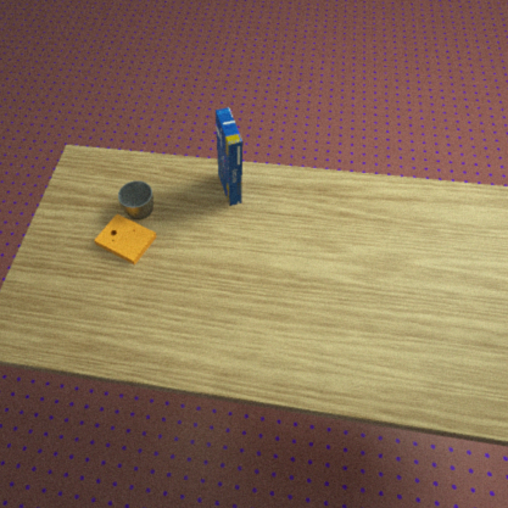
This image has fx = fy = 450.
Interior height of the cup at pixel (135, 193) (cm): 4.4 cm
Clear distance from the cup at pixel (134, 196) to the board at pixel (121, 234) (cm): 0.9 cm
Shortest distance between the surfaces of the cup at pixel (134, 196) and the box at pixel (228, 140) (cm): 15.5 cm
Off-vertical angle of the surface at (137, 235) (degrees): 90°
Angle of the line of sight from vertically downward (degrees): 33°
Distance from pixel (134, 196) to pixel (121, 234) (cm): 10.7 cm
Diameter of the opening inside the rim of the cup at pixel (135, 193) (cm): 6.8 cm
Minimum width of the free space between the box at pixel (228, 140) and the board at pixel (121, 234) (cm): 17.2 cm
